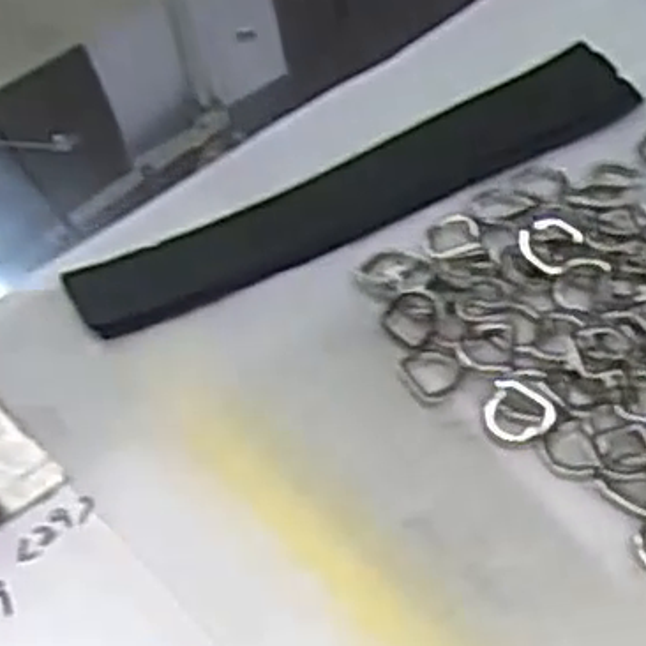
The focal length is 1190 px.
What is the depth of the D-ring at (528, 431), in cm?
34.0
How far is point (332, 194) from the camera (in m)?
0.395
